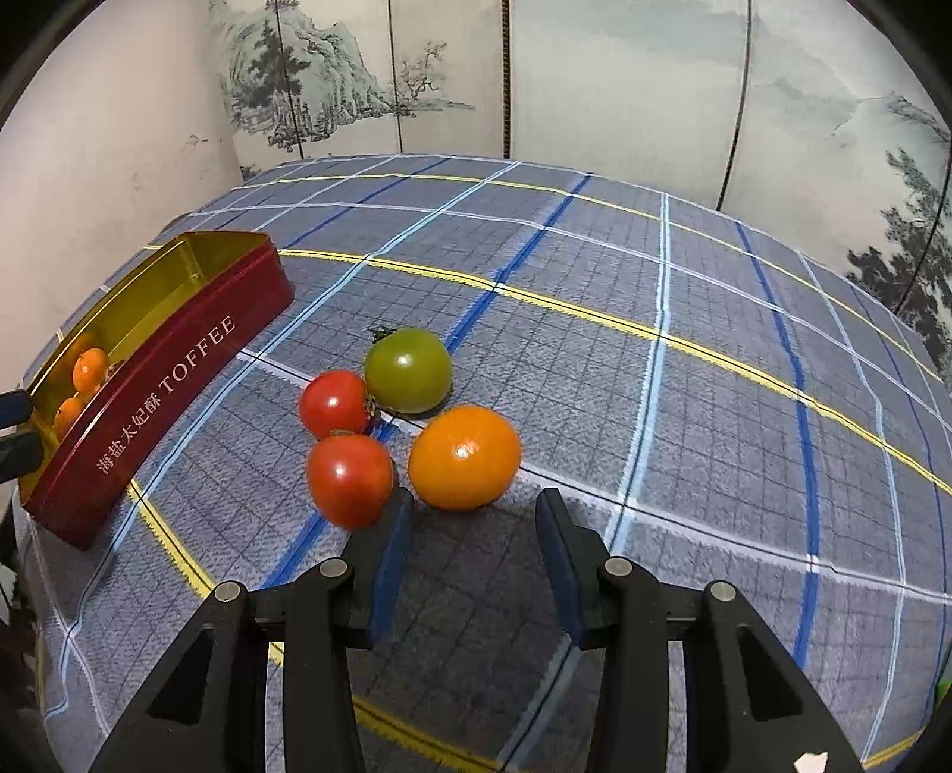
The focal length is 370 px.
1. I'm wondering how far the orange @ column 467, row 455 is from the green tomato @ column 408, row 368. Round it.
4 cm.
